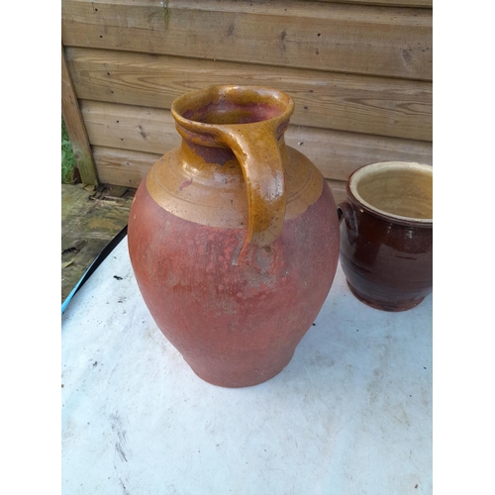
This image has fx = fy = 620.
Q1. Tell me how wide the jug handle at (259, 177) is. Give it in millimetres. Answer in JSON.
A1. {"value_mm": 41}

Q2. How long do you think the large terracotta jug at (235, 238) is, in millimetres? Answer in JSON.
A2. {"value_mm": 353}

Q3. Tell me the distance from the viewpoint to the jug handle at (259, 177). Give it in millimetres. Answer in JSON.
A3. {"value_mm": 635}

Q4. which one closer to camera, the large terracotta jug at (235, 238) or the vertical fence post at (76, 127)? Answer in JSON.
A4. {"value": "large terracotta jug"}

